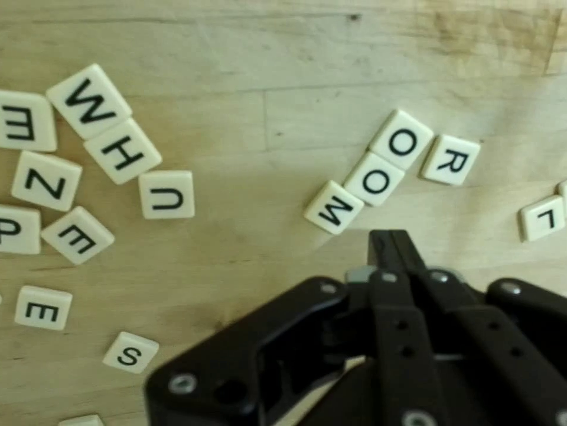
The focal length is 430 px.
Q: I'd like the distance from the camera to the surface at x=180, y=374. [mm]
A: 89 mm
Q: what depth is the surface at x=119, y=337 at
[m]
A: 0.196 m
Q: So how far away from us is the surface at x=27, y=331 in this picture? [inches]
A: 7.5 in
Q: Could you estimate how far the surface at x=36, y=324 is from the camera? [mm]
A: 185 mm
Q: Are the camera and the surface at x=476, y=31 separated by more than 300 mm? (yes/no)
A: no
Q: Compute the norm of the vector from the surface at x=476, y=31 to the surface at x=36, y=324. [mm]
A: 206 mm
